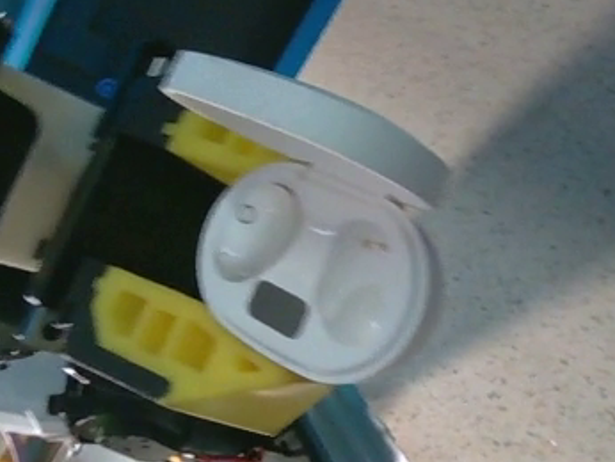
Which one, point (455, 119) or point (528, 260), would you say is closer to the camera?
point (528, 260)

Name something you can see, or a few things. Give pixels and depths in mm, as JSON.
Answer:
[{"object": "open case", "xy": [322, 290], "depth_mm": 142}]

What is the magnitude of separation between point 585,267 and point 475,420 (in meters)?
0.102

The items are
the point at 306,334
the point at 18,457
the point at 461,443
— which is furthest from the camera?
the point at 18,457

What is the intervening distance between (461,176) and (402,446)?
176 mm

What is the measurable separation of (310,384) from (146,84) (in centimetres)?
9.8

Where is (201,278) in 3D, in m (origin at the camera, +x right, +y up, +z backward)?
(-0.023, -0.011, -0.160)

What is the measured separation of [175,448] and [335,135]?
1.242 feet

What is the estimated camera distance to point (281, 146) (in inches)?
5.31

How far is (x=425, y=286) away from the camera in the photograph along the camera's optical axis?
13.2 centimetres

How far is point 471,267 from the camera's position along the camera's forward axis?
41.4 centimetres

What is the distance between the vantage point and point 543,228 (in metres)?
0.382

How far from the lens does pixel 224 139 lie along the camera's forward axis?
0.583 feet

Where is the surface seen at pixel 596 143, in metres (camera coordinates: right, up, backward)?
(0.158, 0.049, -0.373)

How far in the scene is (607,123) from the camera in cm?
37.2

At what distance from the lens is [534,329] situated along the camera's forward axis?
361 millimetres

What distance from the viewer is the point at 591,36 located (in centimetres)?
40.5

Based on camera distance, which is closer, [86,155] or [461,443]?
[86,155]
